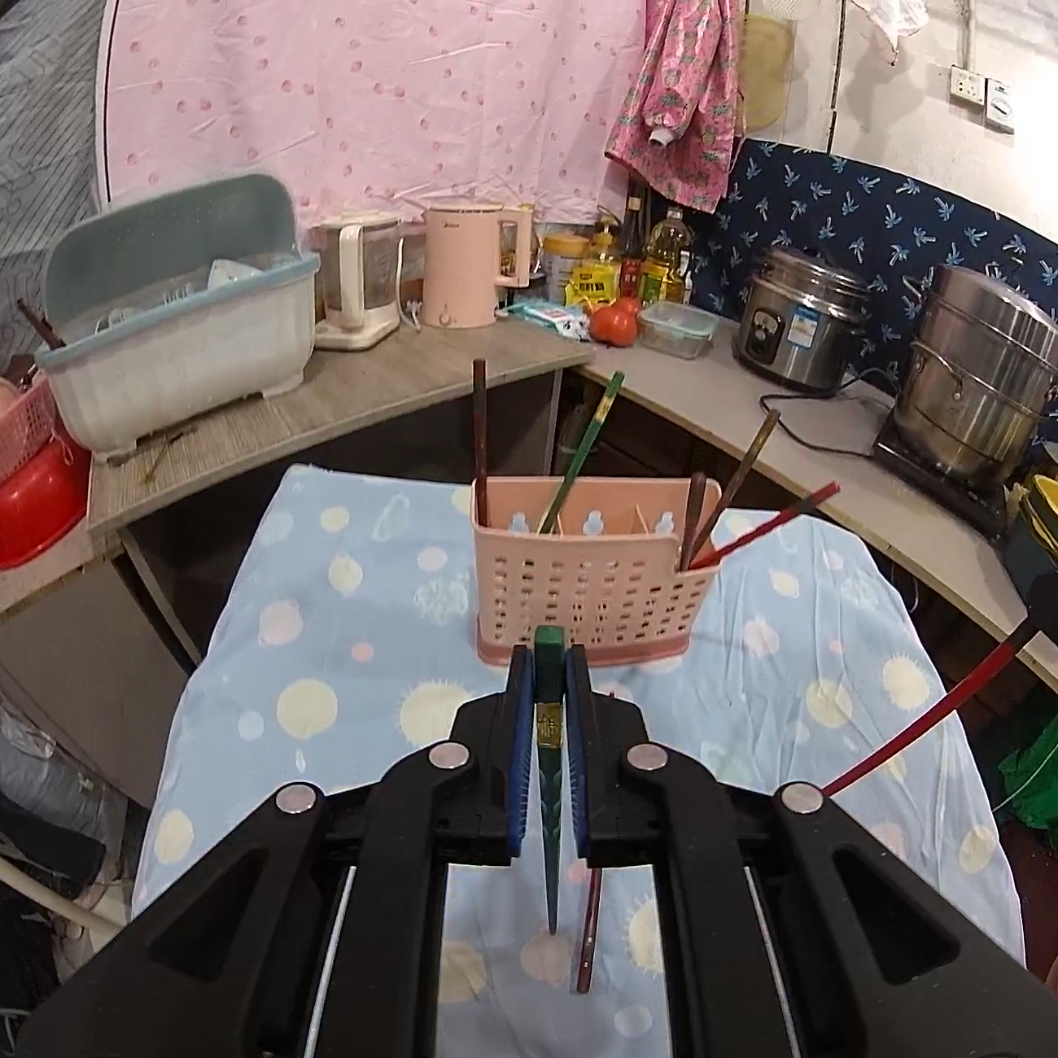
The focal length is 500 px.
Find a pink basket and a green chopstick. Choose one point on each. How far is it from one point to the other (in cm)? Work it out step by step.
Pink basket: at (618, 596), depth: about 36.5 cm
Green chopstick: at (618, 380), depth: about 34.2 cm
Offset in the image plane: about 15.5 cm
Depth offset = 36.5 - 34.2 = 2.3 cm
Straight-line distance = sqrt(offset in the image plane^2 + depth offset^2) = sqrt(15.5^2 + 2.3^2) = 15.7 cm
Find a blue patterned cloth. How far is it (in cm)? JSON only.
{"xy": [875, 222], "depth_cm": 77.7}
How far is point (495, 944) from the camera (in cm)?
23.5
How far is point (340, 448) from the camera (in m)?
0.639
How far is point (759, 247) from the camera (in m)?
1.049
